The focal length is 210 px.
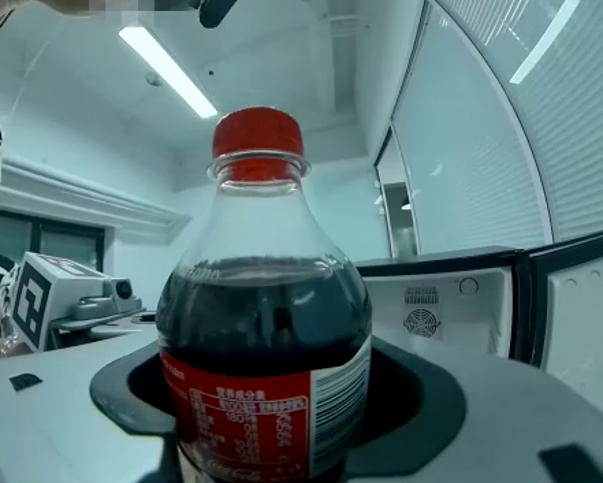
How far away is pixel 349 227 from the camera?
8.098 feet

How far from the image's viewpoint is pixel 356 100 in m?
2.430

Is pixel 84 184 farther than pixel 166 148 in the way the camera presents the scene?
No

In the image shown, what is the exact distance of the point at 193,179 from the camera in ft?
9.360

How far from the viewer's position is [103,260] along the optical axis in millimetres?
1849

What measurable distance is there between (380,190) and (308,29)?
6.327 feet

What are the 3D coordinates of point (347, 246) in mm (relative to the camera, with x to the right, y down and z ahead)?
(550, 68, 2455)

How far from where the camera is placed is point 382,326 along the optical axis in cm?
58.7

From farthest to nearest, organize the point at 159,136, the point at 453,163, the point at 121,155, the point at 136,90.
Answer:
the point at 159,136
the point at 121,155
the point at 136,90
the point at 453,163

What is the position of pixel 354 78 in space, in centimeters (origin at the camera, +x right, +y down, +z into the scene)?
(73.2, -200.6, 213.7)

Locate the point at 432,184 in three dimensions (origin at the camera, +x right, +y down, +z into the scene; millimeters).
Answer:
(826, -338, 1174)

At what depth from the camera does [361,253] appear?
2.427 meters

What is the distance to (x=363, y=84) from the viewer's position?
1.950 metres

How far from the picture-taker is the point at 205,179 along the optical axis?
2824 millimetres

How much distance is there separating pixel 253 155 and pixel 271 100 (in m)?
2.939

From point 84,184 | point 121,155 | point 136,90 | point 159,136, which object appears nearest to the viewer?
point 84,184

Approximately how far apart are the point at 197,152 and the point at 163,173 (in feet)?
2.141

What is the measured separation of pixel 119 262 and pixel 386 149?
11.077 feet

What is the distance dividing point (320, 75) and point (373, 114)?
804 mm

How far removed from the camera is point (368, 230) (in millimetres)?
2433

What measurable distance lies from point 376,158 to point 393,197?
19.77 inches

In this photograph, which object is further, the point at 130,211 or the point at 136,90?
the point at 130,211

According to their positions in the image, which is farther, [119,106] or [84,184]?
[119,106]
